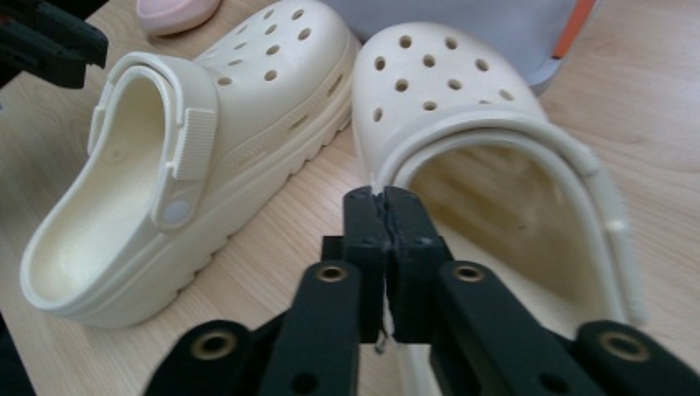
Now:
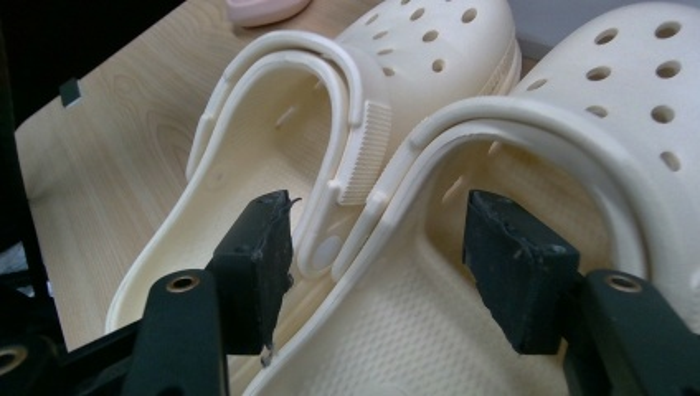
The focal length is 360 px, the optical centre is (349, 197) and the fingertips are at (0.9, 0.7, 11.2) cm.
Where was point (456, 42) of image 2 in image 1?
[290, 56]
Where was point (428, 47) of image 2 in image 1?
[268, 59]
